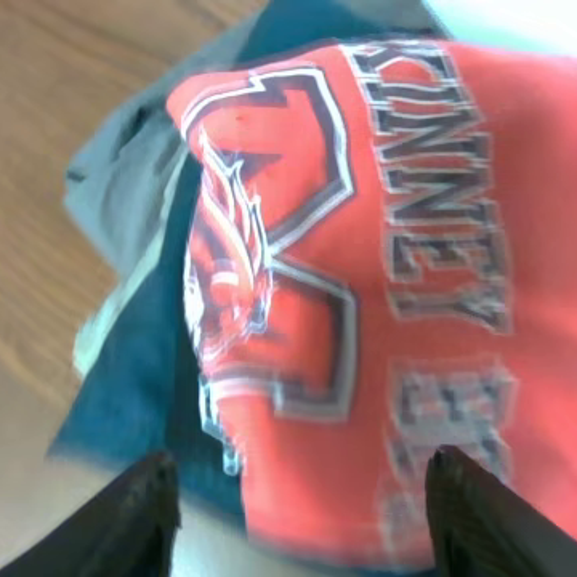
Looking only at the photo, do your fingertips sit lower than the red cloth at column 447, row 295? Yes
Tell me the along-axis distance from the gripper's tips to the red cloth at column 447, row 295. Around 11.4 centimeters
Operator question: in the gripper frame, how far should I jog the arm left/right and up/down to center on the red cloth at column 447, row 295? Right by 5.8 centimeters, down by 2.1 centimeters
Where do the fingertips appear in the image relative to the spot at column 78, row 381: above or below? Below
